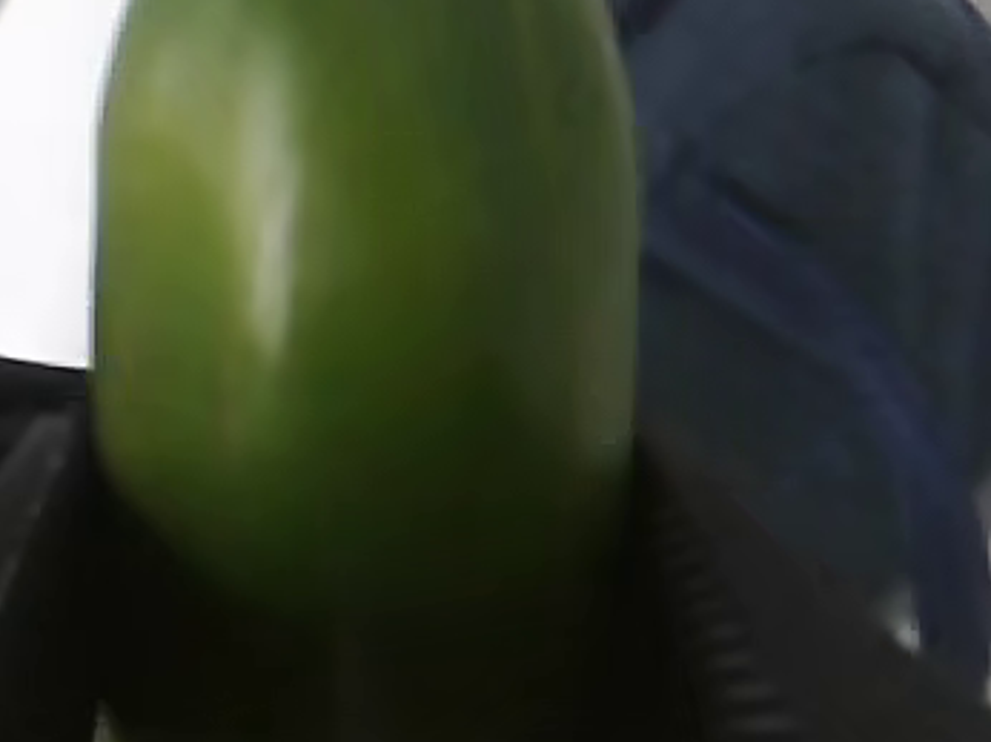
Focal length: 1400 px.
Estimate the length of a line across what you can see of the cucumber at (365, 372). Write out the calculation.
Actual size ≈ 3.7 cm
Edges: (95, 372), (631, 372)
Size in pixels = 631 - 95 = 536 px
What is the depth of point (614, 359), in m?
0.093
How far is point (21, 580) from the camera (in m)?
0.089
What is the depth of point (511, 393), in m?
0.086
